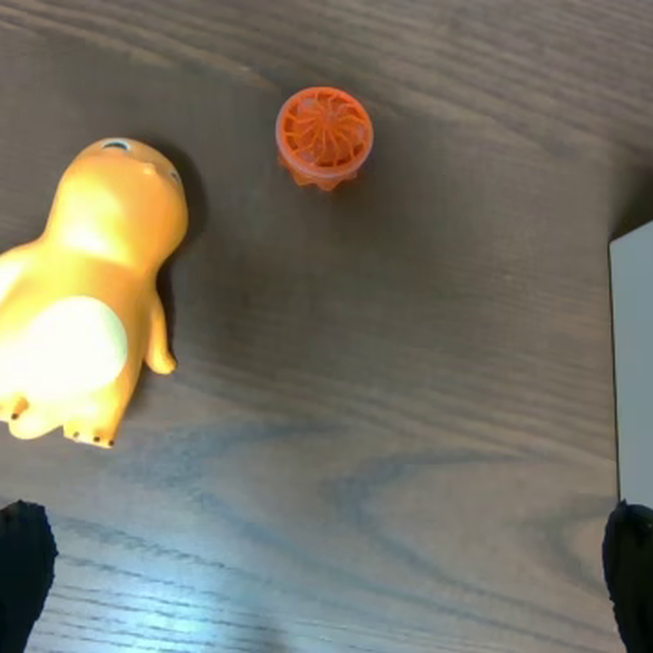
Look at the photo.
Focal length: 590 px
To grasp the yellow duck-like toy, the jaws have to slide left.
From the lens, the yellow duck-like toy is about 239mm away.
